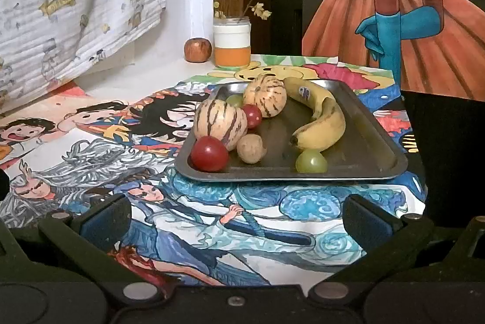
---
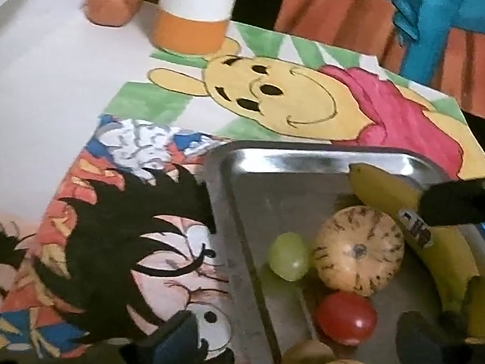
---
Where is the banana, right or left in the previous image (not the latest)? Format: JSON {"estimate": "right"}
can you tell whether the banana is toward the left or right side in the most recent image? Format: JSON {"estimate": "right"}
